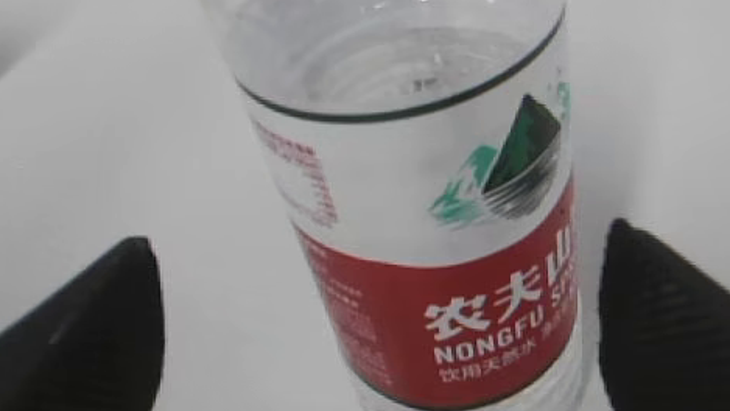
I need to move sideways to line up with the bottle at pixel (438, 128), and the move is 1.0 centimeters right.
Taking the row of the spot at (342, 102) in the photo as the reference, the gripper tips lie below it.
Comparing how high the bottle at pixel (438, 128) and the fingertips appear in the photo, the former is higher.
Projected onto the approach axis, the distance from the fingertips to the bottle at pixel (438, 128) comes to 1.4 centimeters.
